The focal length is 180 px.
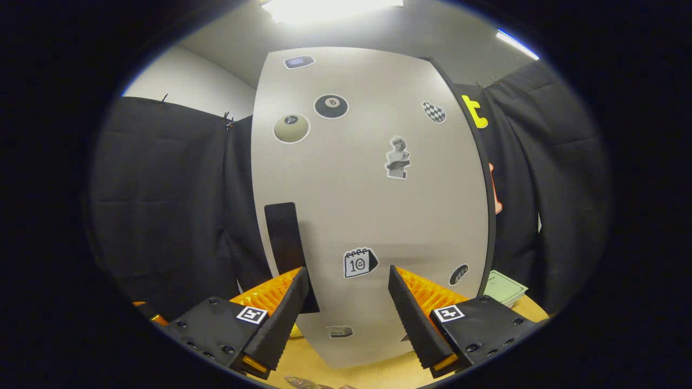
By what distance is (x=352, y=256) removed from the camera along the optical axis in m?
0.183

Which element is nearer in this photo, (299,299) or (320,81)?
(299,299)

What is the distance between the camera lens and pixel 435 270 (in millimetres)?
196

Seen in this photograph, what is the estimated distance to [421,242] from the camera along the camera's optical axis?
0.195 m

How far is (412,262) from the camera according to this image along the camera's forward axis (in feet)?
0.630

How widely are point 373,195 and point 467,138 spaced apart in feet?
0.669

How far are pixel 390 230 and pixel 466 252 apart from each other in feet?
0.479

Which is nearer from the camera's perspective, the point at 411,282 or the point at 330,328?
the point at 411,282

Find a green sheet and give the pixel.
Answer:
(503, 289)

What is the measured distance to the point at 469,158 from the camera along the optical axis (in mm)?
214

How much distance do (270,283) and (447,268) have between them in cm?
22.9

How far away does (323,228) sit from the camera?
0.596ft

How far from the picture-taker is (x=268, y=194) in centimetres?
17.7

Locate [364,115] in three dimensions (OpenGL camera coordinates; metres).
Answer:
(0.023, 0.121, -0.197)

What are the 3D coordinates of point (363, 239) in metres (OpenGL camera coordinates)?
(0.019, -0.052, -0.186)

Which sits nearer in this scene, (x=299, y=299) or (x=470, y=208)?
(x=299, y=299)

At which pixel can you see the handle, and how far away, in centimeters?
(283, 242), 15.2 centimeters

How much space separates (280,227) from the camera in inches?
6.00

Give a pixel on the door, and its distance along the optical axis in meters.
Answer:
(373, 205), 0.191 meters

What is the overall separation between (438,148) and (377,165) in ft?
0.332
